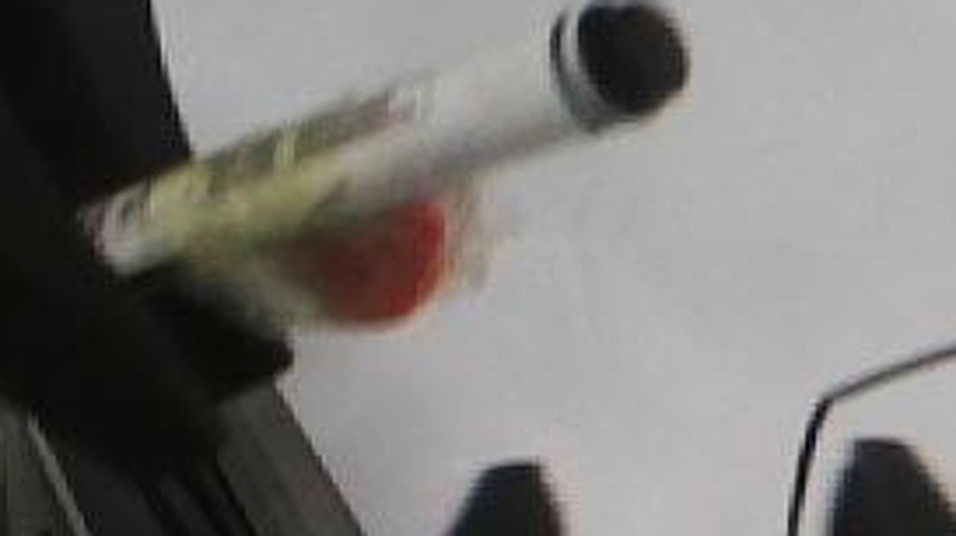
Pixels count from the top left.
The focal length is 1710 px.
- Teleop here, how wide is the white marker so I can set the jaws, in meters?
= 0.015
- From the camera, how far is the white marker, in meters?
= 0.215
